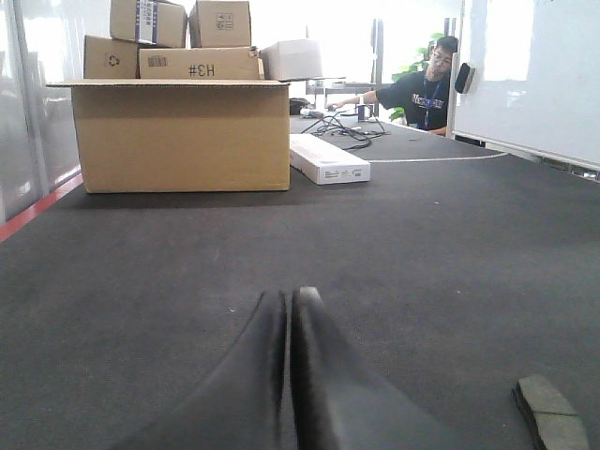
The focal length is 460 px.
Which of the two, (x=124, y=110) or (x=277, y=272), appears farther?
(x=124, y=110)

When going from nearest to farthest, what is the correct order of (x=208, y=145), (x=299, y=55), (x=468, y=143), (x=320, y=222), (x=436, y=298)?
1. (x=436, y=298)
2. (x=320, y=222)
3. (x=299, y=55)
4. (x=208, y=145)
5. (x=468, y=143)

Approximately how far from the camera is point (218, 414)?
69 millimetres

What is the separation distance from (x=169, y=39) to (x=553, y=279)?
94.3 centimetres

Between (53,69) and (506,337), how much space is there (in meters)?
1.162

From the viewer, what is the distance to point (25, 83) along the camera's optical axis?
1.020 m

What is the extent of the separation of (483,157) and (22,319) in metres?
1.344

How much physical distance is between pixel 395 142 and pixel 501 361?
145.6 cm

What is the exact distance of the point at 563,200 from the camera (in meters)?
0.981

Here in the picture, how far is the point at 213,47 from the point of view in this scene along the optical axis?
1.000m

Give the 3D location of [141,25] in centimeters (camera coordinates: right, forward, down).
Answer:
(-33.0, 104.9, -40.4)

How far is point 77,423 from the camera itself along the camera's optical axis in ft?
1.187

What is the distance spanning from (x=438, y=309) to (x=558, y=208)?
54.6cm

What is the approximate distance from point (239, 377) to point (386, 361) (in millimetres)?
386

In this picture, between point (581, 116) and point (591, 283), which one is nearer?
point (591, 283)

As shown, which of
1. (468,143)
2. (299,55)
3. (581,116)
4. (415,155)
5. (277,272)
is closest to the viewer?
(277,272)

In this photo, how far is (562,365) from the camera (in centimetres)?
42.9

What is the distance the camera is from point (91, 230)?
0.798 metres

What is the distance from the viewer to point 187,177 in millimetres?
1027

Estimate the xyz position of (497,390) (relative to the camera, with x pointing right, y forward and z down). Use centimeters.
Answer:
(17.8, 39.5, 15.8)

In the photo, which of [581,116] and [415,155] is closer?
[581,116]

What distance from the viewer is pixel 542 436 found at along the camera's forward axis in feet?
1.087

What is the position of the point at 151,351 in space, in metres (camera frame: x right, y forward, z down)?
(-0.133, 0.453, 0.143)
